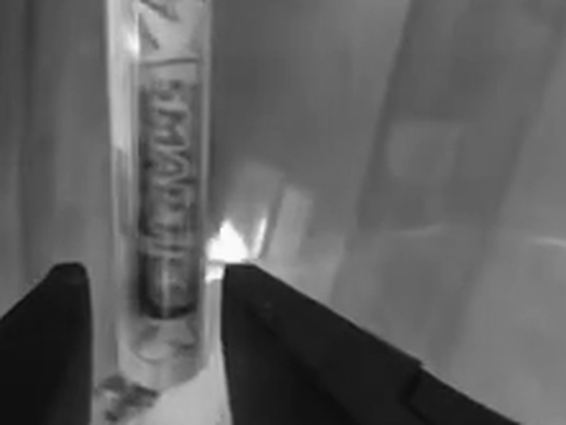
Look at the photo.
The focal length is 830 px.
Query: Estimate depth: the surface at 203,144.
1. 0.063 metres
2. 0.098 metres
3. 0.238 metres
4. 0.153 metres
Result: 2
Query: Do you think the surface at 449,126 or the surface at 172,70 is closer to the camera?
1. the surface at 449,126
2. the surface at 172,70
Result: 2
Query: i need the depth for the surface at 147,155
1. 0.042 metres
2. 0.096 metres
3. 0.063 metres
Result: 2
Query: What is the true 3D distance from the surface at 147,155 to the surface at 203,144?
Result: 0.007 metres
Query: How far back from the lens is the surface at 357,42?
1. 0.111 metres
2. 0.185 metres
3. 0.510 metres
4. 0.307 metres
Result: 1
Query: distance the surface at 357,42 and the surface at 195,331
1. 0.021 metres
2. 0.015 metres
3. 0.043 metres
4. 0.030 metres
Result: 3
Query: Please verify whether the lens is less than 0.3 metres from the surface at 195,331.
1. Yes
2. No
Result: 1
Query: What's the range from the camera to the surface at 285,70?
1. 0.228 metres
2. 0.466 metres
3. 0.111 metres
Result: 3
